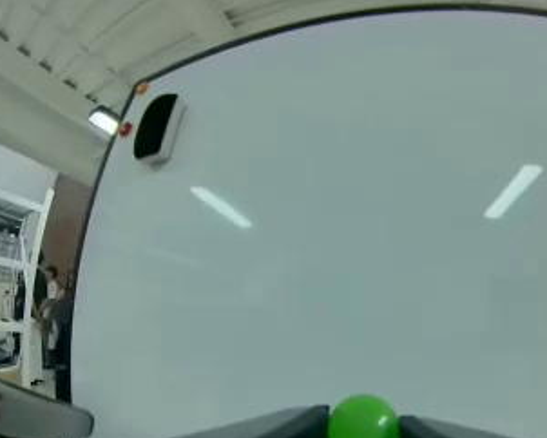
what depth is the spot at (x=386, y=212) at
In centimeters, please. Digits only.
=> 24.9
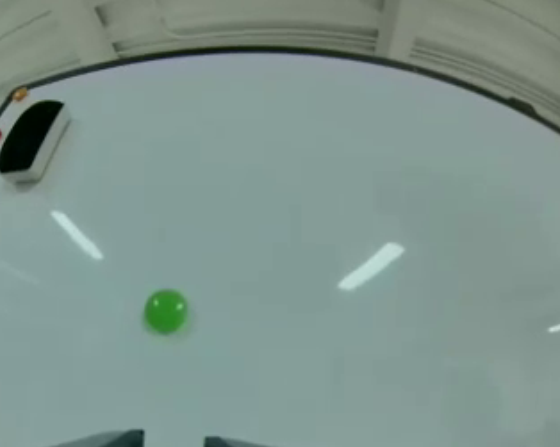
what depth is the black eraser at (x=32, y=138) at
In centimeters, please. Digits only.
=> 22.5
